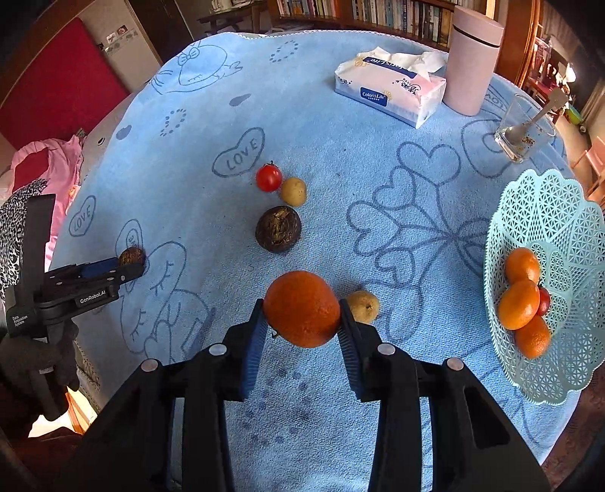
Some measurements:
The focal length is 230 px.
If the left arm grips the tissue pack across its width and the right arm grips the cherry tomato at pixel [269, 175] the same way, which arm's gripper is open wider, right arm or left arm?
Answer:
Left arm
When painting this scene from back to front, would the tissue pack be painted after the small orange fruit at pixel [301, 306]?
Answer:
No
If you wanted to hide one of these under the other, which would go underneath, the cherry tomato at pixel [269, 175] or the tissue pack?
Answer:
The cherry tomato
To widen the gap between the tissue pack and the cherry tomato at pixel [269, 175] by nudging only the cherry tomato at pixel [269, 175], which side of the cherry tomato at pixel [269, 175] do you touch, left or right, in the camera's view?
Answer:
Right
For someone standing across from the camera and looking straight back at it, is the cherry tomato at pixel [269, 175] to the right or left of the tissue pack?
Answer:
Right
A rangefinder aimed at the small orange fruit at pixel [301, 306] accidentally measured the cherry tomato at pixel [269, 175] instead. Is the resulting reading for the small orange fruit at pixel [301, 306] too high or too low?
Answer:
Too high
